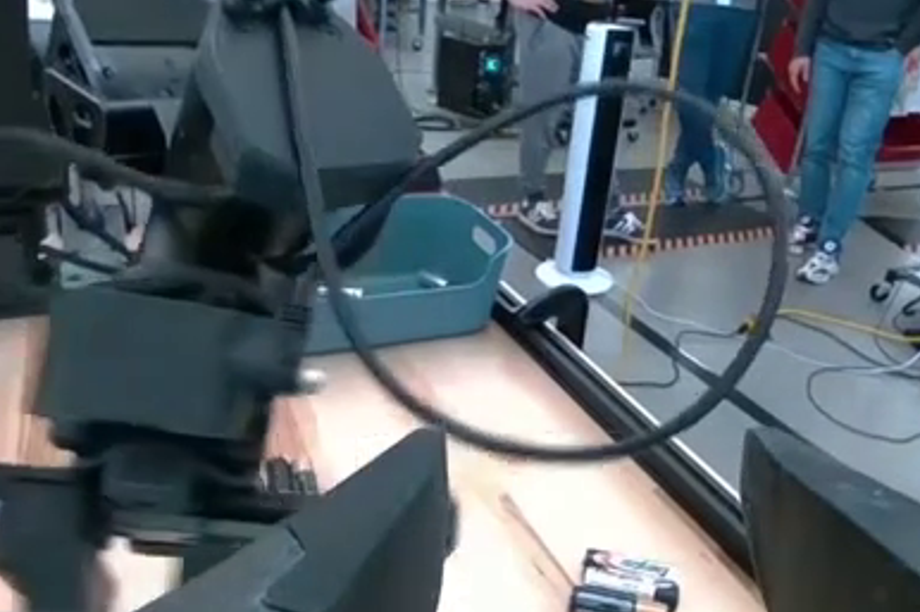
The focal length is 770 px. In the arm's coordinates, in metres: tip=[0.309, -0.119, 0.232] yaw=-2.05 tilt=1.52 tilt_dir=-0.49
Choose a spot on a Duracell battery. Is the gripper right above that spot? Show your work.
Duracell battery: pixel (599, 603)
Where the gripper would land: below the image
Offset right in the image ≈ 0.051 m
Offset up in the image ≈ 0.207 m
Image right, in the arm's axes = (cos(yaw), sin(yaw)) = (cos(-2.05), sin(-2.05)) = (-0.461, -0.887)
Image up, in the arm's axes = (-sin(yaw), cos(yaw)) = (0.887, -0.461)
Move = offset right · image right + offset up · image up = 0.051 · (-0.461, -0.887) + 0.207 · (0.887, -0.461) = (0.160, -0.141) m
New position = tip + move = (0.309, -0.119) + (0.160, -0.141) = (0.469, -0.260) m
Length of the move = √(0.160² + (-0.141)²) = 0.213 m
Lined up (within 0.02 m)? 0.213 ≥ 0.02, so no
